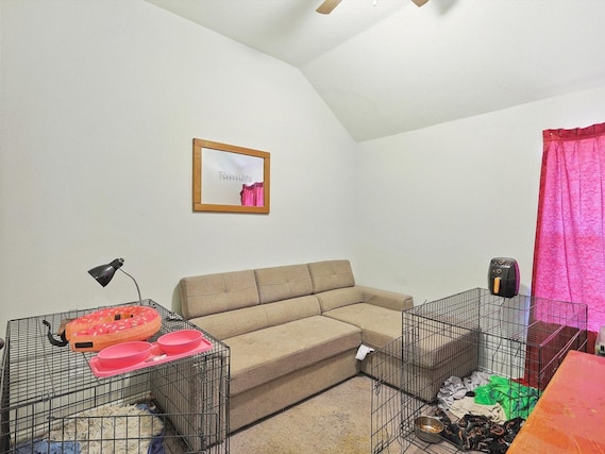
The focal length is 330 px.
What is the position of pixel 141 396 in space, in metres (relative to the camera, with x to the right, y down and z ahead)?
(-1.12, 1.18, 2.38)

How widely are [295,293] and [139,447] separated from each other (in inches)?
69.9

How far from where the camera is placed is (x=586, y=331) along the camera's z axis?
89.5 inches

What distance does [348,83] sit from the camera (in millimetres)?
3338

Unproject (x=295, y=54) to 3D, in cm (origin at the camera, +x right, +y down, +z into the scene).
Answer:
(-7, -166, 323)

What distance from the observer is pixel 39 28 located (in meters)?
2.13

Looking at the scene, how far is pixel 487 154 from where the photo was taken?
9.37 feet

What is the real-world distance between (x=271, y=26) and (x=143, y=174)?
5.25 feet

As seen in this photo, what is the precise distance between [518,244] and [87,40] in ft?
11.6

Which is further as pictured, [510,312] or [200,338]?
[510,312]

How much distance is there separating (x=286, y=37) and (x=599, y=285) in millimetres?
3101

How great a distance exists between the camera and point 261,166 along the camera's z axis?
3.20 m

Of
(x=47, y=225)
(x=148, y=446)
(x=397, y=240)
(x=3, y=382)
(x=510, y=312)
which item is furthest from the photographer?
(x=397, y=240)

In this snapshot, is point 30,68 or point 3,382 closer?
point 3,382

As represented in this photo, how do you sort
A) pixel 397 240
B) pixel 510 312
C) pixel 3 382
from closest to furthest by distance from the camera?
pixel 3 382 < pixel 510 312 < pixel 397 240

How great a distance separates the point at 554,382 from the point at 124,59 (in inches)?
120

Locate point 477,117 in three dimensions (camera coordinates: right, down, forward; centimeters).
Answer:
(157, -98, 292)

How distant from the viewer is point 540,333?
8.02ft

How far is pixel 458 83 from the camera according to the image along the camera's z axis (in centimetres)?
276

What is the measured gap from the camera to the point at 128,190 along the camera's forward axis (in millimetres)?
2474

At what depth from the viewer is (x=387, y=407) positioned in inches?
96.6

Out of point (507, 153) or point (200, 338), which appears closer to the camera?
point (200, 338)

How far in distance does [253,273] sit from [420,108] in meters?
2.22
